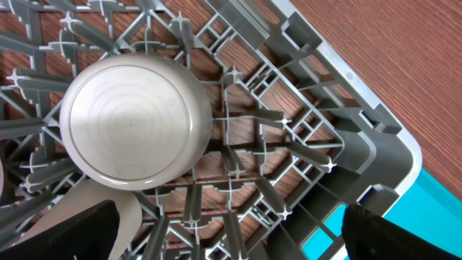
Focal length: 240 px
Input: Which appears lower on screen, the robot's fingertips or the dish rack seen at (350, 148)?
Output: the robot's fingertips
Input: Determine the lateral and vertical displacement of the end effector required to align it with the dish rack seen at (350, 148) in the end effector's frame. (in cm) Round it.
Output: right by 13 cm and down by 6 cm
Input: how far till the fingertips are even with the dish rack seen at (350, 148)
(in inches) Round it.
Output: roughly 6 in
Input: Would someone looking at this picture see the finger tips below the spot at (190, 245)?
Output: no
